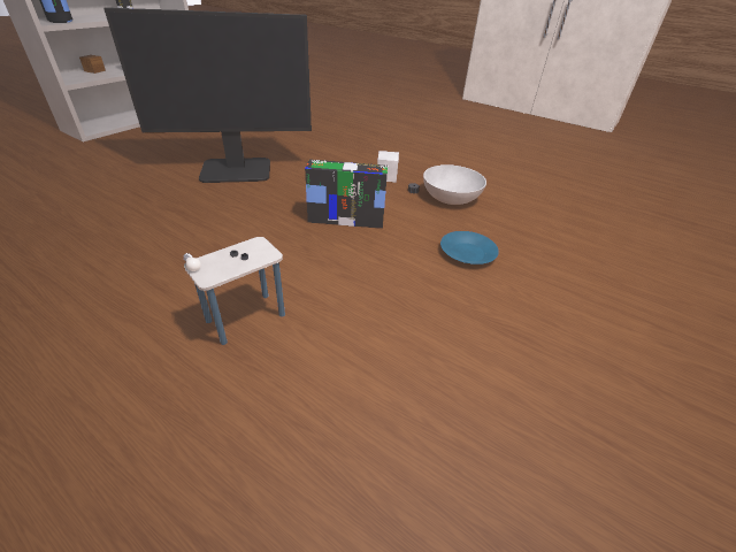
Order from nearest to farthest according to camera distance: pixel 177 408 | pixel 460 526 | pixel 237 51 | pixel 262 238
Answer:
pixel 460 526, pixel 177 408, pixel 262 238, pixel 237 51

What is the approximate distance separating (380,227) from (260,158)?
58.3 centimetres

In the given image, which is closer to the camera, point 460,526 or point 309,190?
point 460,526

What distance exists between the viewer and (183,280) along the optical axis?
892 mm

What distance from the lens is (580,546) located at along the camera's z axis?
52.0 cm

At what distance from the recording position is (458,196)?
1149mm

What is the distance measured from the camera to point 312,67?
2553 millimetres

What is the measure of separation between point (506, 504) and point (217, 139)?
1.51 meters

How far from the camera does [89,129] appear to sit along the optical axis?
4.969 feet

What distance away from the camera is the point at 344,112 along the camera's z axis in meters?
1.88

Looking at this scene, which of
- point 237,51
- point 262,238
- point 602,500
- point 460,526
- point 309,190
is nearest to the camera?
point 460,526

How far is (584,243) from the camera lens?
109.0 cm

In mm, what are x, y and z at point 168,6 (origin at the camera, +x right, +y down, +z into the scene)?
(-809, -1093, 1612)

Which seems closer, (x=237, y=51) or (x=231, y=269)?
(x=231, y=269)

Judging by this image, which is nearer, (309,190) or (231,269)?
(231,269)

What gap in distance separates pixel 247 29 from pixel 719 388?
1.36 meters

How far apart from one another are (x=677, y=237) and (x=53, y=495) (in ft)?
4.92

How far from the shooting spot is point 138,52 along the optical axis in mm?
1077

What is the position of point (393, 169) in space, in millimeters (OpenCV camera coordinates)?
(84, -347, 1296)

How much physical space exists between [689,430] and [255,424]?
0.71m

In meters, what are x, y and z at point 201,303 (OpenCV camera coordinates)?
(-0.317, 0.052, 0.759)

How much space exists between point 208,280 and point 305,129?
2.554 feet

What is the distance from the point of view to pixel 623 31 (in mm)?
1625
